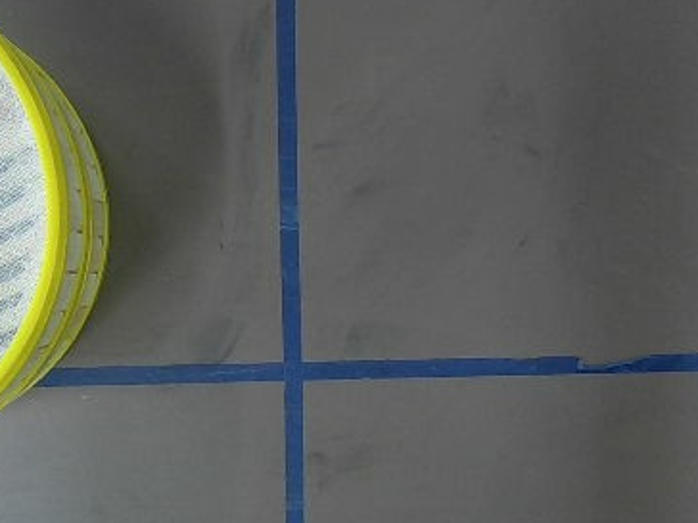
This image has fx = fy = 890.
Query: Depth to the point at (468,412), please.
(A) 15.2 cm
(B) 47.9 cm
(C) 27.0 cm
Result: (B)
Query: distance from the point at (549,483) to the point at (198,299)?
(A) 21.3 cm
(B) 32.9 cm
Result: (A)
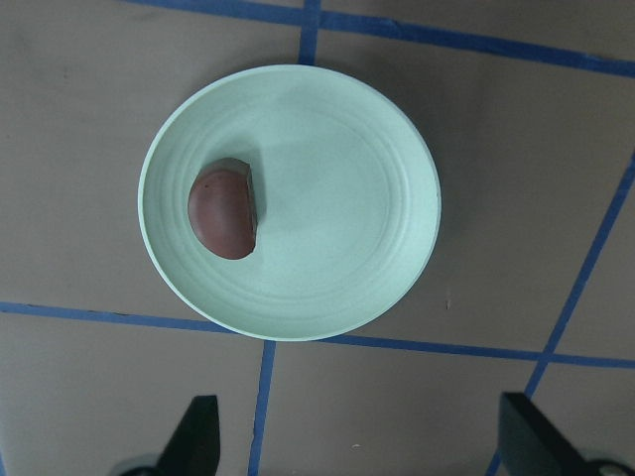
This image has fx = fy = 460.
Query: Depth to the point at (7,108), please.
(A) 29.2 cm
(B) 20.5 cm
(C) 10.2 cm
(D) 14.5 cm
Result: (A)
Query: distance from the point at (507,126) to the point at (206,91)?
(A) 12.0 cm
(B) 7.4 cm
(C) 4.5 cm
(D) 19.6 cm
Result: (D)
